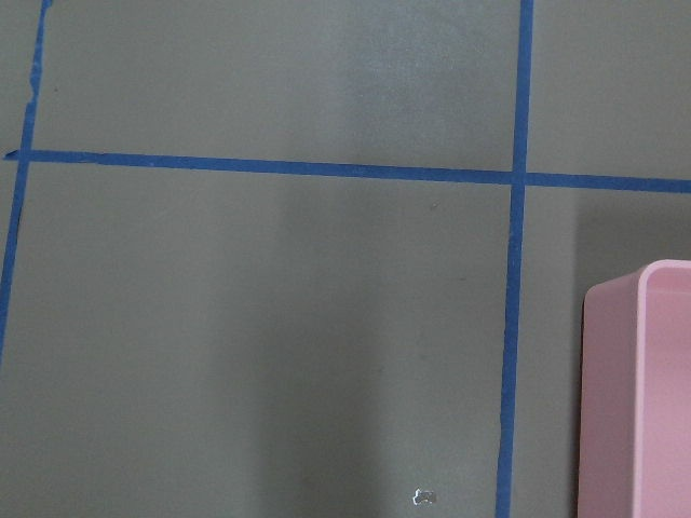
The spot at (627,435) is 8.7 centimeters above the table.
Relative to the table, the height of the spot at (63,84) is 0.0 centimeters.
